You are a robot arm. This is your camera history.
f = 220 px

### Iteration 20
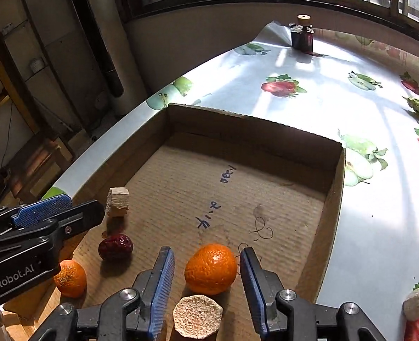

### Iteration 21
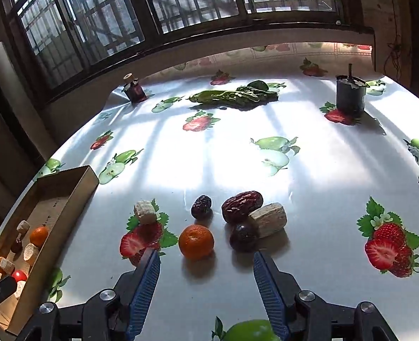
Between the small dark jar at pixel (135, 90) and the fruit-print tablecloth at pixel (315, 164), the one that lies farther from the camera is the small dark jar.
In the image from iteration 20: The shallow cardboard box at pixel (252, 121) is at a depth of 20.7 cm.
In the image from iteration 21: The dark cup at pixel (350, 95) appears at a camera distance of 30.1 cm.
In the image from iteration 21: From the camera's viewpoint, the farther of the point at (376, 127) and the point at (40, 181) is the point at (40, 181).
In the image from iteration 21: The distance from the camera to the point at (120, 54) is 135.3 cm.
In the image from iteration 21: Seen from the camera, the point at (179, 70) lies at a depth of 66.6 cm.
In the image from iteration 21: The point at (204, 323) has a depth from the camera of 14.4 cm.
